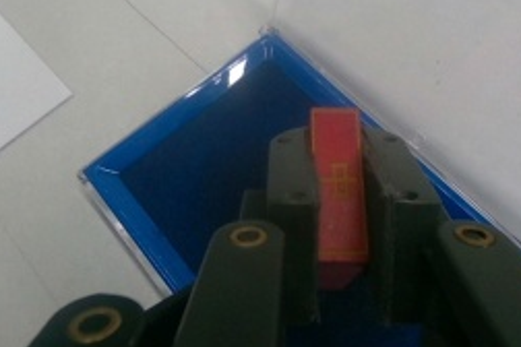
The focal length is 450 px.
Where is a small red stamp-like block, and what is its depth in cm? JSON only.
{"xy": [338, 188], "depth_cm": 9.3}
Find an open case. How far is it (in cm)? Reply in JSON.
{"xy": [166, 176], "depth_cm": 14.5}
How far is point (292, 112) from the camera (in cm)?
15.4
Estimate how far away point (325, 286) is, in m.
0.118
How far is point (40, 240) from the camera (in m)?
0.154
